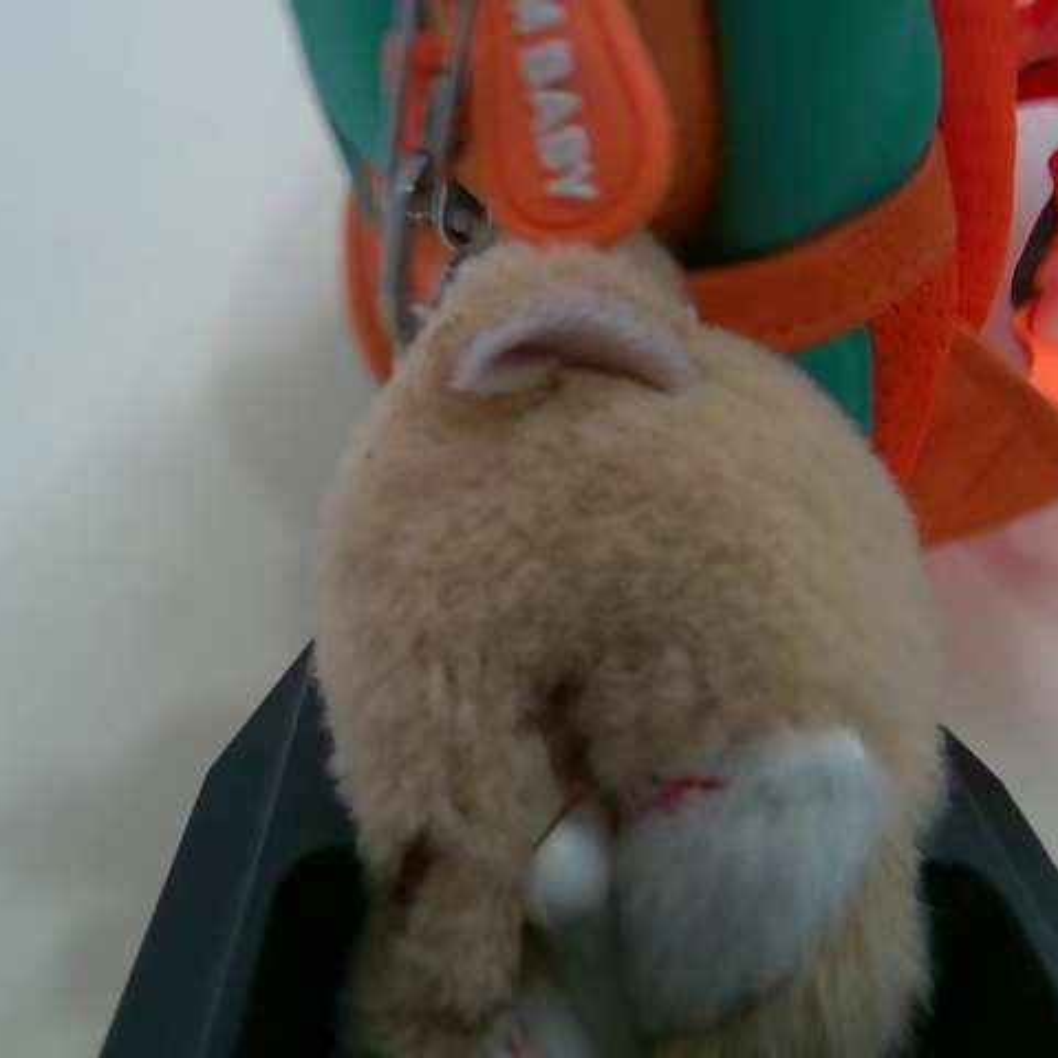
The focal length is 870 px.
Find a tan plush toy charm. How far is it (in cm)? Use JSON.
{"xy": [627, 644], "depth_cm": 5.9}
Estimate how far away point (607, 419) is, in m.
0.061
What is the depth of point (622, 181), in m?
0.079
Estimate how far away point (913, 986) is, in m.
0.061
